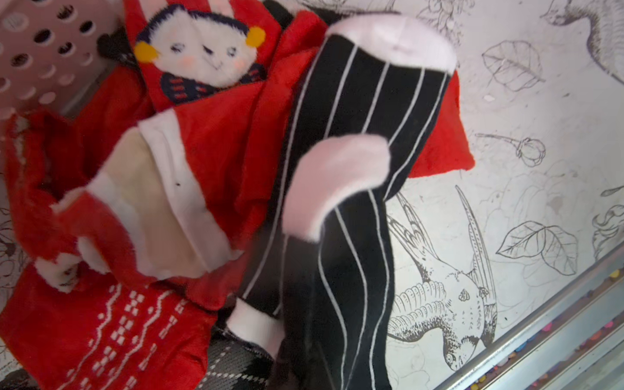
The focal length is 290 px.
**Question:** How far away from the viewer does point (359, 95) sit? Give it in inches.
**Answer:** Roughly 5.5 inches

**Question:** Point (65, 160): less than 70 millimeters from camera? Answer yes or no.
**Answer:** No

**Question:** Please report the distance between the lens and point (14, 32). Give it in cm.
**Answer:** Roughly 11.5 centimeters

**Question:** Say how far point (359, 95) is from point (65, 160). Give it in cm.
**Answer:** Roughly 14.6 centimeters

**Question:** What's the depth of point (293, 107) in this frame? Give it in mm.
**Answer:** Roughly 142 millimeters

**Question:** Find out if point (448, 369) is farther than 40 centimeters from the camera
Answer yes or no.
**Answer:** No

